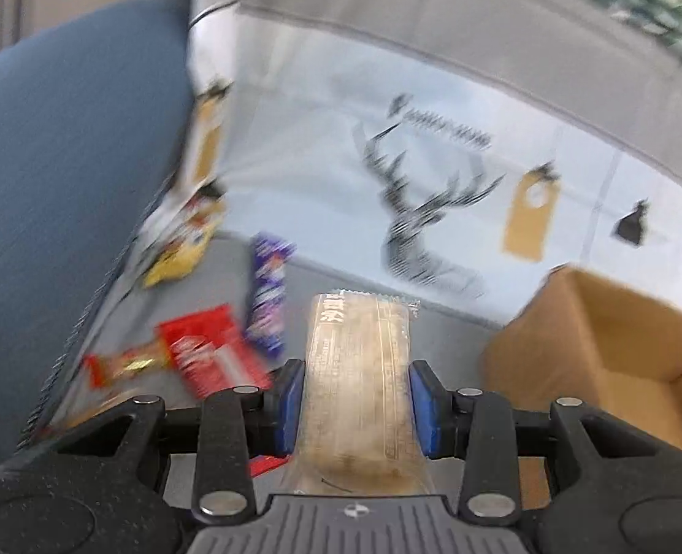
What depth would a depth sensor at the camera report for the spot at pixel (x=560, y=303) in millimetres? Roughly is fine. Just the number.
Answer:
336
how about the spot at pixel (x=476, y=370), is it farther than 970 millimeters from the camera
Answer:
No.
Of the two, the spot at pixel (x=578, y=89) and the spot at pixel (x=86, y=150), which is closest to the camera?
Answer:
spot at pixel (x=86, y=150)
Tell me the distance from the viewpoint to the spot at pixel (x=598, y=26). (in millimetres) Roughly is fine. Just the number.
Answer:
459
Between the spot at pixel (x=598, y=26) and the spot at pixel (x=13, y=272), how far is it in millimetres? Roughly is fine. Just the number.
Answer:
655
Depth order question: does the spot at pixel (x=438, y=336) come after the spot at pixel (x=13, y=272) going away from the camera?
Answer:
Yes.
